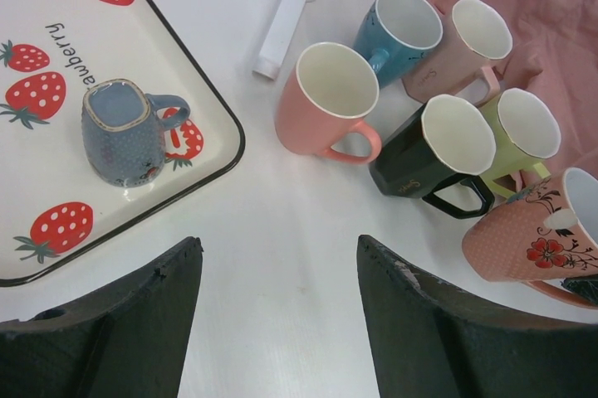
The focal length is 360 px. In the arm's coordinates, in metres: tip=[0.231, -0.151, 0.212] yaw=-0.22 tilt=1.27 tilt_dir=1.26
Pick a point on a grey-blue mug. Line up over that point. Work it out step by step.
Grey-blue mug: pixel (124, 128)
Going straight down, the gripper lands at: (219, 296)
Gap right in the image: about -0.087 m
Gap up in the image: about 0.108 m
Image right, in the arm's axes = (cos(yaw), sin(yaw)) = (cos(-0.22), sin(-0.22)) = (0.976, -0.218)
Image up, in the arm's axes = (-sin(yaw), cos(yaw)) = (0.218, 0.976)
Move = gap right * image right + gap up * image up = -0.087 * (0.976, -0.218) + 0.108 * (0.218, 0.976) = (-0.061, 0.124) m
New position = tip + move = (0.231, -0.151) + (-0.061, 0.124) = (0.170, -0.027) m
Distance to move = sqrt((-0.061)^2 + 0.124^2) = 0.138 m
Lined up before the move (within 0.02 m)? 0.138 >= 0.02, so no
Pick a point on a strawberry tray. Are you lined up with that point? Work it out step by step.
Strawberry tray: pixel (24, 209)
Going straight down, the gripper lands at: (219, 296)
Gap right in the image: about -0.170 m
Gap up in the image: about 0.068 m
Image right, in the arm's axes = (cos(yaw), sin(yaw)) = (cos(-0.22), sin(-0.22)) = (0.976, -0.218)
Image up, in the arm's axes = (-sin(yaw), cos(yaw)) = (0.218, 0.976)
Move = gap right * image right + gap up * image up = -0.170 * (0.976, -0.218) + 0.068 * (0.218, 0.976) = (-0.151, 0.103) m
New position = tip + move = (0.231, -0.151) + (-0.151, 0.103) = (0.080, -0.048) m
Distance to move = sqrt((-0.151)^2 + 0.103^2) = 0.183 m
Lined up (within 0.02 m)? 0.183 >= 0.02, so no
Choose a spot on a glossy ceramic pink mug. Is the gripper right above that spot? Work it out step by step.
Glossy ceramic pink mug: pixel (330, 93)
Going straight down, the gripper lands at: (219, 296)
Gap right in the image: about 0.096 m
Gap up in the image: about 0.200 m
Image right, in the arm's axes = (cos(yaw), sin(yaw)) = (cos(-0.22), sin(-0.22)) = (0.976, -0.218)
Image up, in the arm's axes = (-sin(yaw), cos(yaw)) = (0.218, 0.976)
Move = gap right * image right + gap up * image up = 0.096 * (0.976, -0.218) + 0.200 * (0.218, 0.976) = (0.137, 0.174) m
New position = tip + move = (0.231, -0.151) + (0.137, 0.174) = (0.368, 0.023) m
Distance to move = sqrt(0.137^2 + 0.174^2) = 0.221 m
Lined up (within 0.02 m)? 0.221 >= 0.02, so no
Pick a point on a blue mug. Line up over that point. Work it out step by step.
Blue mug: pixel (400, 31)
Going straight down, the gripper lands at: (219, 296)
Gap right in the image: about 0.175 m
Gap up in the image: about 0.283 m
Image right, in the arm's axes = (cos(yaw), sin(yaw)) = (cos(-0.22), sin(-0.22)) = (0.976, -0.218)
Image up, in the arm's axes = (-sin(yaw), cos(yaw)) = (0.218, 0.976)
Move = gap right * image right + gap up * image up = 0.175 * (0.976, -0.218) + 0.283 * (0.218, 0.976) = (0.232, 0.238) m
New position = tip + move = (0.231, -0.151) + (0.232, 0.238) = (0.463, 0.087) m
Distance to move = sqrt(0.232^2 + 0.238^2) = 0.332 m
Lined up before the move (within 0.02 m)? 0.332 >= 0.02, so no
